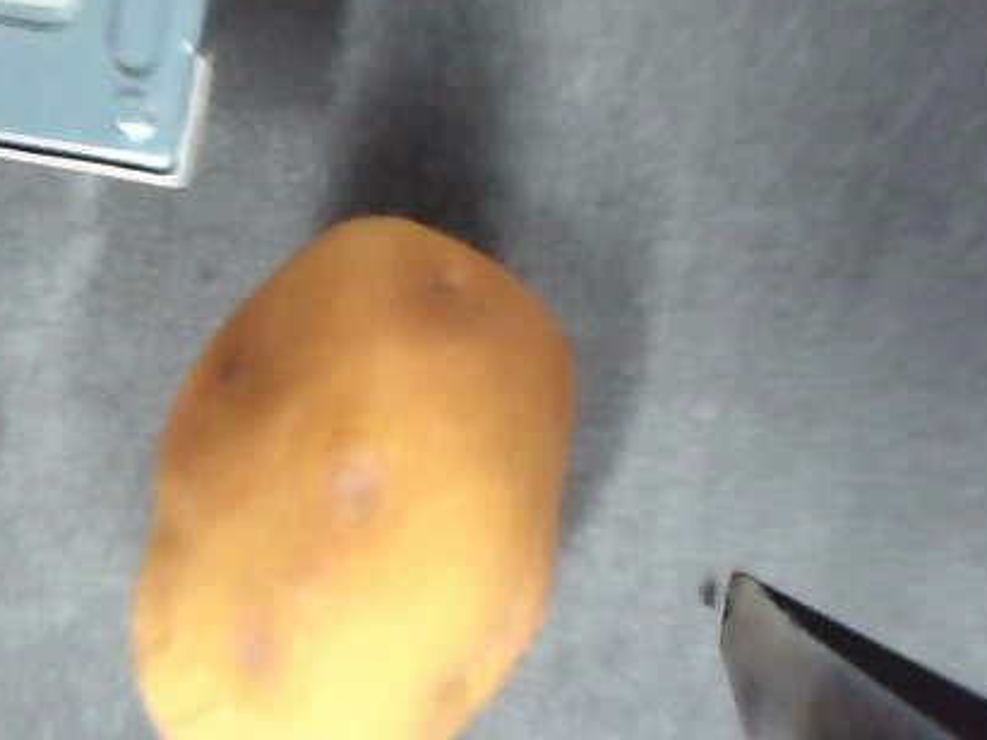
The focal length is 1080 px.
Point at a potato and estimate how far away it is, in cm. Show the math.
Position in the image: (344, 585)
Opposite edges: (157, 476), (555, 544)
Apparent span = sqrt((555 - 157)**2 + (544 - 476)**2) = 404 px
Actual span ~ 6.3 cm
Depth = focal length * actual span / apparent span = 1080 * 6.3 / 404 = 16.8 cm
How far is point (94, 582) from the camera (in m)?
0.221
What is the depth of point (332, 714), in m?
0.159
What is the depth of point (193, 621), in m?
0.162
